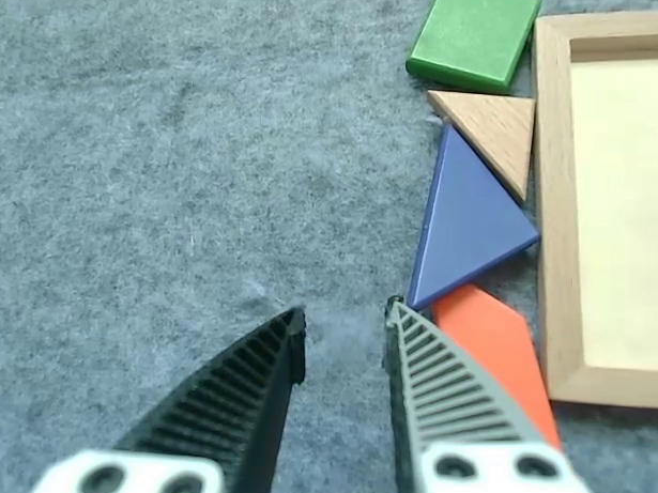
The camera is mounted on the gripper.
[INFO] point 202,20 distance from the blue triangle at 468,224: 14 cm
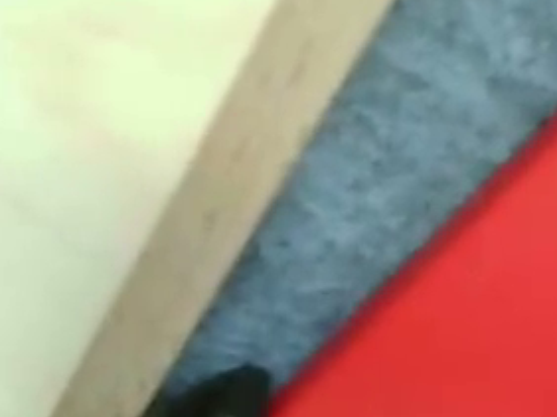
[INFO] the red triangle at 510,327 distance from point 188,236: 4 cm
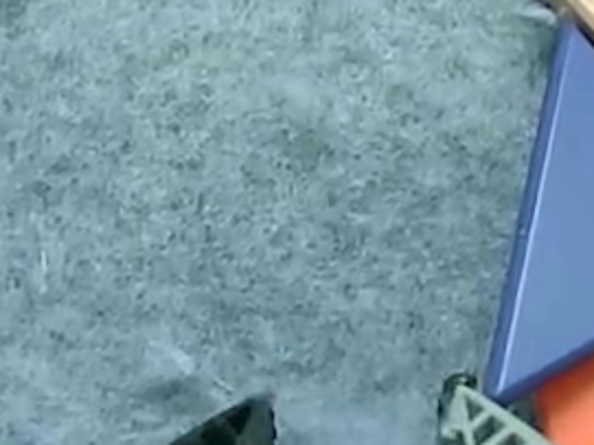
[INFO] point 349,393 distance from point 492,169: 4 cm
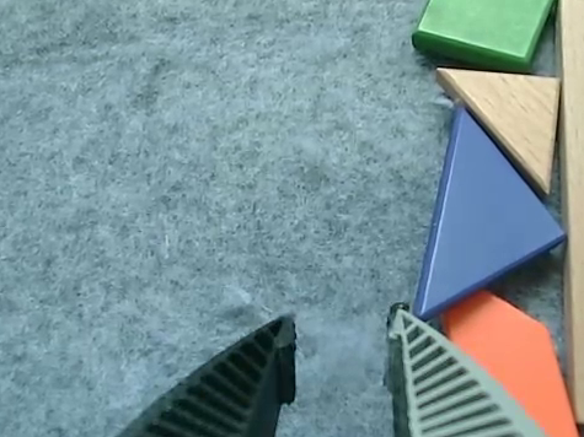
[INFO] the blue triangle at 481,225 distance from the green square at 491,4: 7 cm
